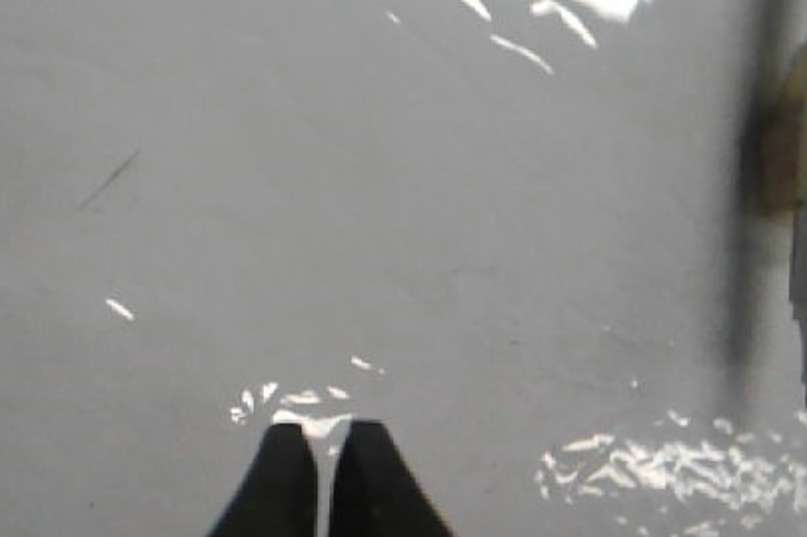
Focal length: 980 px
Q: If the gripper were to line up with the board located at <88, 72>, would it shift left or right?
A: left
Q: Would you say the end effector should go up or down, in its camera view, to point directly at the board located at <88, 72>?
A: up
